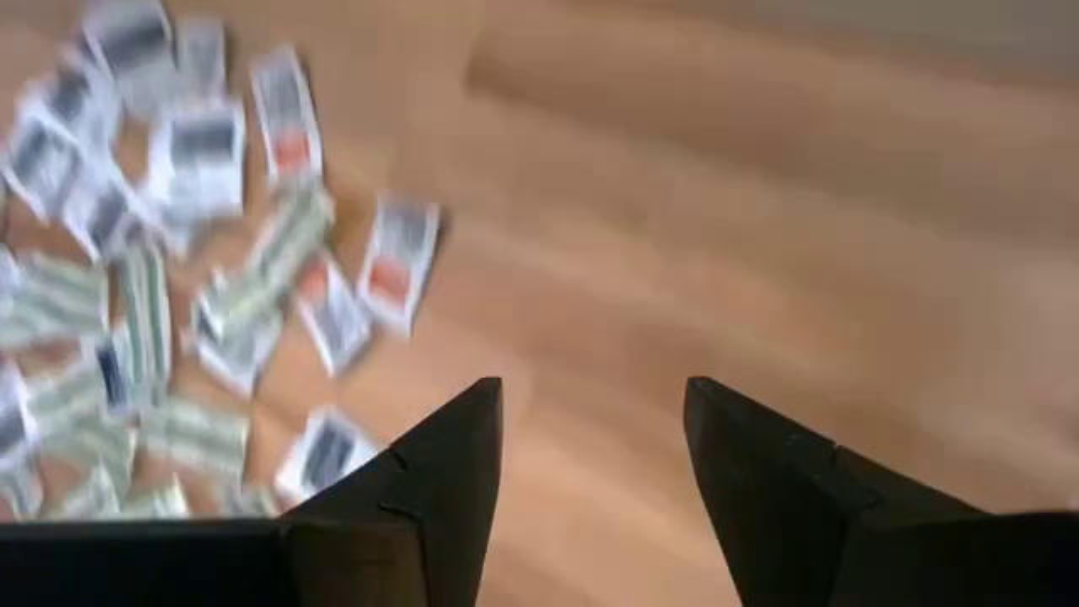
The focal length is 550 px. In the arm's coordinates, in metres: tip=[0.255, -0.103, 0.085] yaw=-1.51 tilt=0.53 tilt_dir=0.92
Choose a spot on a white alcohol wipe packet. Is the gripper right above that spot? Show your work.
White alcohol wipe packet: at (402, 241)
Going straight down, the gripper lands at: (688, 350)
Gap right in the image ≈ -0.121 m
Gap up in the image ≈ 0.043 m
Image right, in the arm's axes = (cos(yaw), sin(yaw)) = (cos(-1.51), sin(-1.51)) = (0.061, -0.998)
Image up, in the arm's axes = (-sin(yaw), cos(yaw)) = (0.998, 0.061)
Move = gap right × image right + gap up × image up = -0.121 × (0.061, -0.998) + 0.043 × (0.998, 0.061) = (0.036, 0.123) m
Goal = tip + move = (0.255, -0.103) + (0.036, 0.123) = (0.291, 0.020) m
Length of the move = √(0.036² + 0.123²) = 0.128 m
Lined up (within 0.02 m)? 0.128 ≥ 0.02, so no
